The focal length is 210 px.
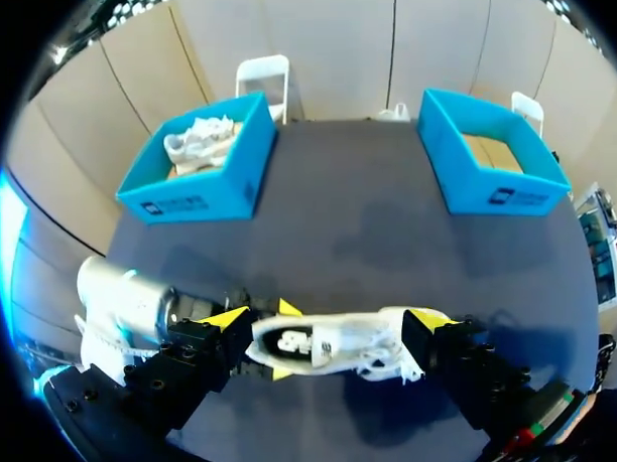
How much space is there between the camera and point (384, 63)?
1086mm

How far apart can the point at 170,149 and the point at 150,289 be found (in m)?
0.422

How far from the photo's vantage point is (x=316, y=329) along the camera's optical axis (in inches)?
8.73

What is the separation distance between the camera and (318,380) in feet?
0.890

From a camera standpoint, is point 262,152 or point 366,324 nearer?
point 366,324

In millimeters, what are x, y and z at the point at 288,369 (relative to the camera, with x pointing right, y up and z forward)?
(-28, -173, 224)

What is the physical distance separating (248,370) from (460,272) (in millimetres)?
388

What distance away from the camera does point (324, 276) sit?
0.351 meters

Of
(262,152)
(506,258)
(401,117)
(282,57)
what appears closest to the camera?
(506,258)

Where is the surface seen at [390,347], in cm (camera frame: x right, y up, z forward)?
(9.7, -14.3, 21.7)

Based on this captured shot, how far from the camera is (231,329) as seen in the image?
9.1 centimetres

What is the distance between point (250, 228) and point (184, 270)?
0.578 feet

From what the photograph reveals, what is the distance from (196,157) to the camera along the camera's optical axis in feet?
1.618

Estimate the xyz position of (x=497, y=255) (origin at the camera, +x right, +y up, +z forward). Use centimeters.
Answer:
(38.2, -4.8, 30.3)

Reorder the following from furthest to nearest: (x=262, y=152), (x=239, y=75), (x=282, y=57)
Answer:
1. (x=239, y=75)
2. (x=282, y=57)
3. (x=262, y=152)

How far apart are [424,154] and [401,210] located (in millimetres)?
197

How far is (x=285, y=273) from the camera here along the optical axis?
364mm

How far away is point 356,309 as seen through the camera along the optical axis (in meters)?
0.317

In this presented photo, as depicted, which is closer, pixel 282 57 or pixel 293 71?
pixel 282 57

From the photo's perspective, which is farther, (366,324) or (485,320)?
(485,320)

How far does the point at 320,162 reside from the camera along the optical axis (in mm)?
477

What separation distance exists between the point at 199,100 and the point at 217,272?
2610 mm

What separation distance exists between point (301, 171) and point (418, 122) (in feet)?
1.161
